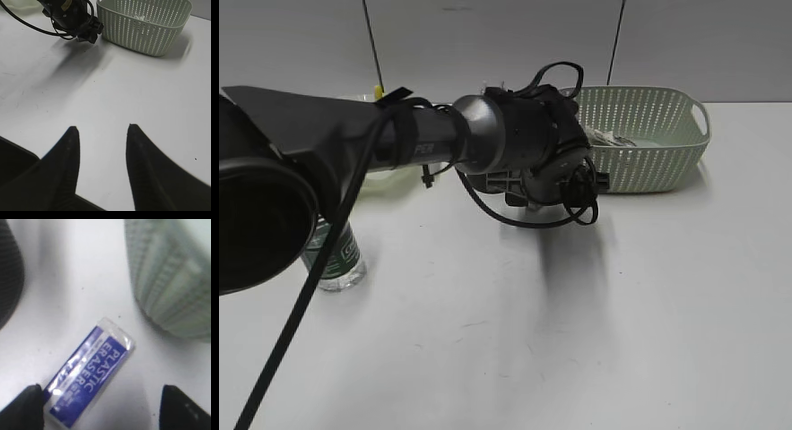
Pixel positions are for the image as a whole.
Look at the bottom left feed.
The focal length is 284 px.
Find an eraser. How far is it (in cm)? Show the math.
Pixel: (90, 371)
Endpoints: (52, 416), (122, 330)
Span in the image = √((122 - 52)² + (416 - 330)²) = 111 px
Real span ≈ 5.1 cm
Depth = focal length × real span / span in the image = 284 × 5.1 / 111 = 13.0 cm
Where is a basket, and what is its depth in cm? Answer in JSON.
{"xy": [187, 288], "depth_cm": 6.4}
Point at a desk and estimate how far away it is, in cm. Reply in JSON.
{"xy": [84, 282], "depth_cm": 14.6}
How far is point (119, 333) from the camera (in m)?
0.136
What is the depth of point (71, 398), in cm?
12.9
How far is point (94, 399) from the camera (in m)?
0.135
